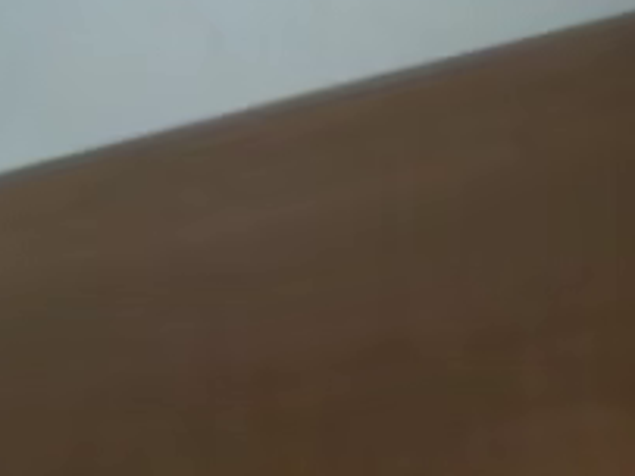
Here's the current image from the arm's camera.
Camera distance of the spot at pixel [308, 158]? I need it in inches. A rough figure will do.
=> The depth of the spot at pixel [308, 158] is 21 inches.
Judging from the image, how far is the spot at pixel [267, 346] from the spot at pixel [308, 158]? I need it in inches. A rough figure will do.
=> In the real scene, the spot at pixel [267, 346] and the spot at pixel [308, 158] are separated by 6 inches, point to point.
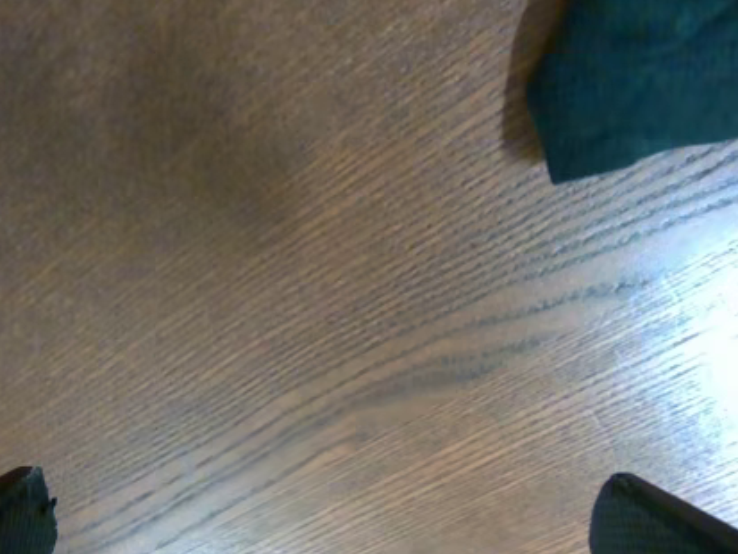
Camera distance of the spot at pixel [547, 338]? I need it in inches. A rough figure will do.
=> The depth of the spot at pixel [547, 338] is 7 inches.
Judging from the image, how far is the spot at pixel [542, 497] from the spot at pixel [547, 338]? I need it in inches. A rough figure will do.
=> In the real scene, the spot at pixel [542, 497] and the spot at pixel [547, 338] are separated by 2 inches, point to point.
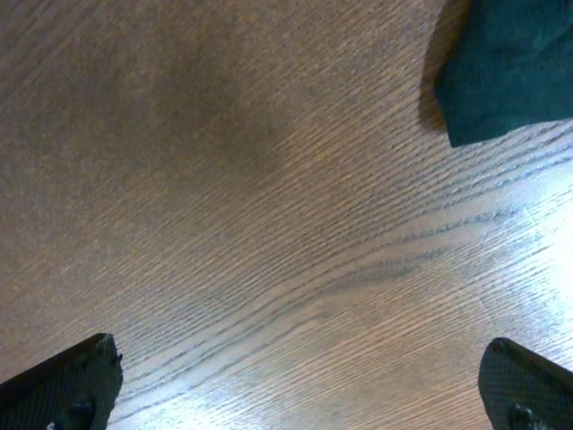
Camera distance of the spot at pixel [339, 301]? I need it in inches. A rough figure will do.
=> The depth of the spot at pixel [339, 301] is 7 inches.
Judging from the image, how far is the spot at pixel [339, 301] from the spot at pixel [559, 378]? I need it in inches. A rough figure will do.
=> In the real scene, the spot at pixel [339, 301] and the spot at pixel [559, 378] are separated by 5 inches, point to point.
